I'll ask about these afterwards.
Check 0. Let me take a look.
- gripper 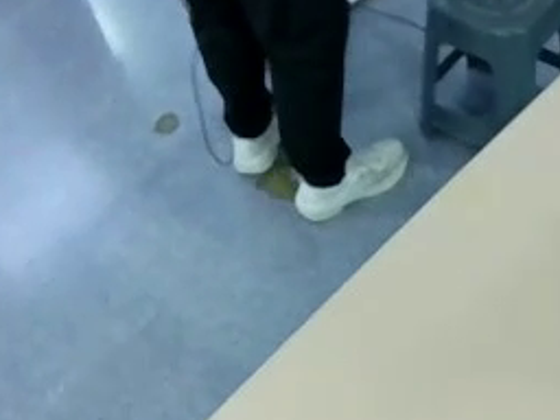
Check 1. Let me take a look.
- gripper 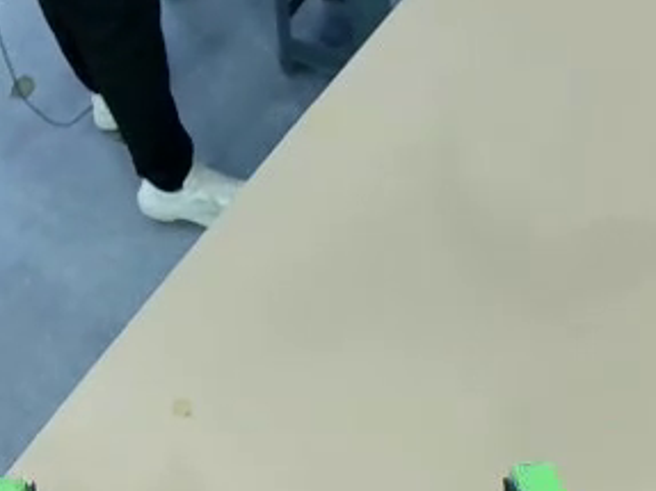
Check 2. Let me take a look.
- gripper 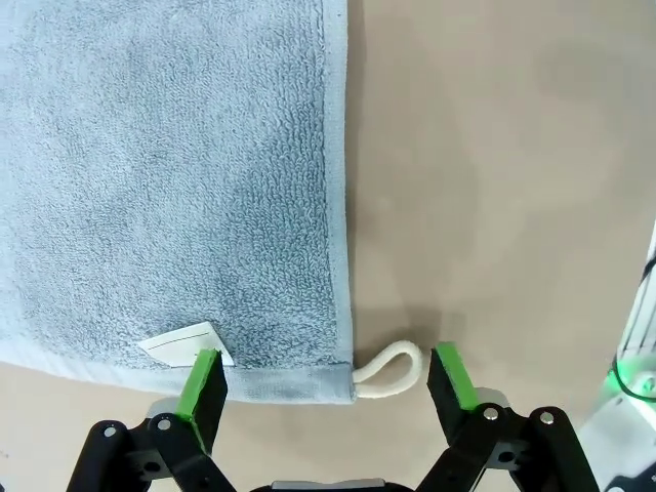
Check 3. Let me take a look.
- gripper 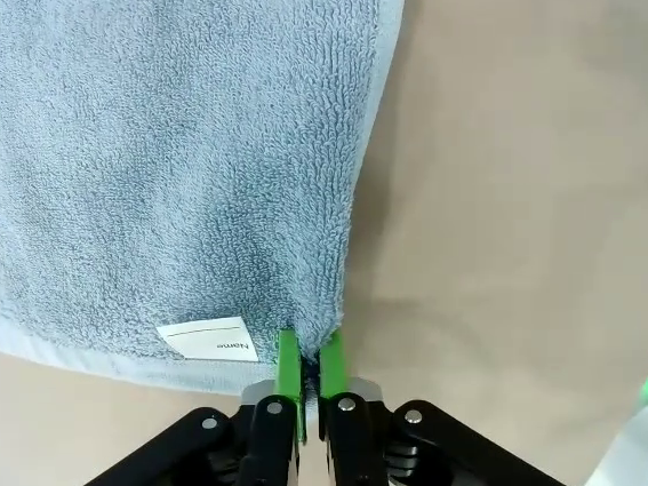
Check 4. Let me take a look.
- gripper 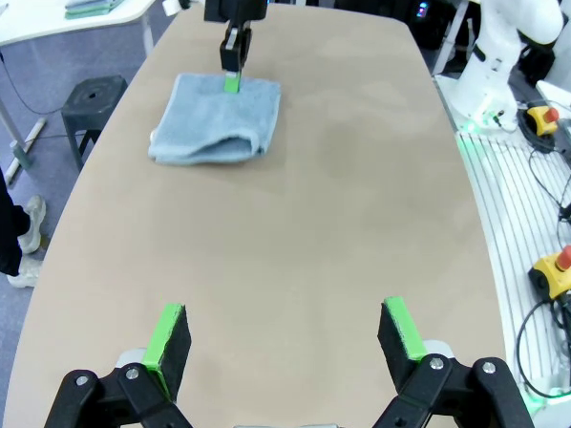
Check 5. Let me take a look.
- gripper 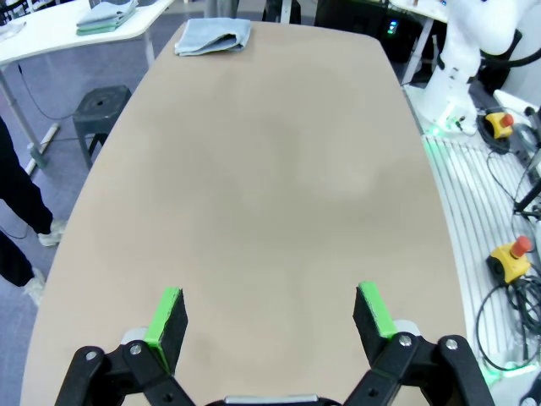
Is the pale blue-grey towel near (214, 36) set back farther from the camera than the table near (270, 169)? yes
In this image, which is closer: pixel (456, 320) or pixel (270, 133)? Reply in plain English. Of pixel (270, 133) and pixel (456, 320), the one nearer the lens is pixel (456, 320).
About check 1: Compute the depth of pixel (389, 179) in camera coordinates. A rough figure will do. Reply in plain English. The camera is separated from pixel (389, 179) by 0.8m.
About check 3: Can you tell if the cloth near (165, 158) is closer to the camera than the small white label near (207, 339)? yes
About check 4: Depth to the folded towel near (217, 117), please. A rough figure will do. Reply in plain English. The z-distance from the camera to the folded towel near (217, 117) is 0.5m.
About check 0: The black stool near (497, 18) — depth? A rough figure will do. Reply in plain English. From the look of it, the black stool near (497, 18) is 1.7m from the camera.
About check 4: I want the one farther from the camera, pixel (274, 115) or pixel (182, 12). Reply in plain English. Of pixel (274, 115) and pixel (182, 12), the camera is farther from pixel (182, 12).
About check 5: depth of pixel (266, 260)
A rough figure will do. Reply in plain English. The distance between the camera and pixel (266, 260) comes out to 0.4m.
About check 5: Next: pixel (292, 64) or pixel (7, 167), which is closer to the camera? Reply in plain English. Of the two, pixel (292, 64) and pixel (7, 167), the one nearest the camera is pixel (292, 64).
